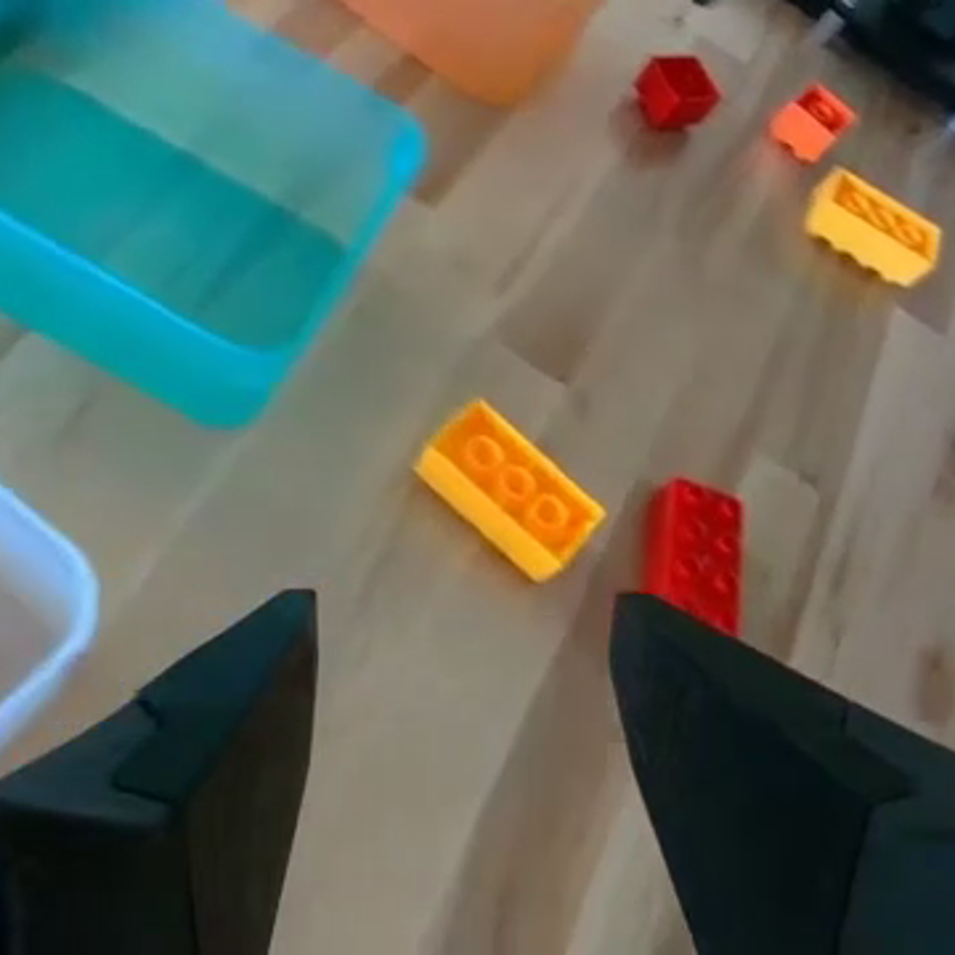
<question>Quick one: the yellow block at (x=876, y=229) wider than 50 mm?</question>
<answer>Nope.</answer>
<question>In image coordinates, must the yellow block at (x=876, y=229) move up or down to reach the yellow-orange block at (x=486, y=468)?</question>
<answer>Down.</answer>
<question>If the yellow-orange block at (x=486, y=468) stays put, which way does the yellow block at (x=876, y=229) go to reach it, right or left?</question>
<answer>Left.</answer>
